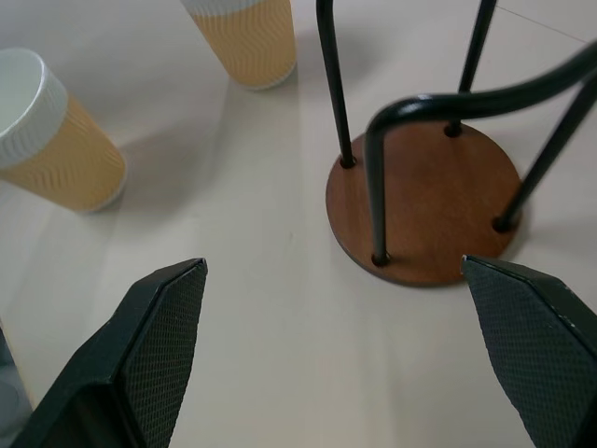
- Where along the depth axis is the spot at [522, 192], counting from the camera (cm)? Leave out the unit.
= 16.9
- What's the z-distance of the spot at [357, 404] from the camera (cm)? Leave out the unit.
= 18.4
- how far is it the spot at [353, 340] to the spot at [33, 85]
[cm] Leave out the unit.
= 22.6
- Camera distance of the spot at [278, 25] (cm)? Leave out the unit.
= 24.4
- What's the camera's distance to the spot at [353, 340] (cm)? Leave out the unit.
= 19.8
- Can you tell how far the spot at [37, 135] is from the camera (cm)? Leave out the unit.
= 20.4
- From where this photo was taken, how far away is the spot at [331, 359] (cm)? Leave out the unit.
= 19.6
- depth of the spot at [33, 85]
[cm] Leave out the unit.
= 20.3
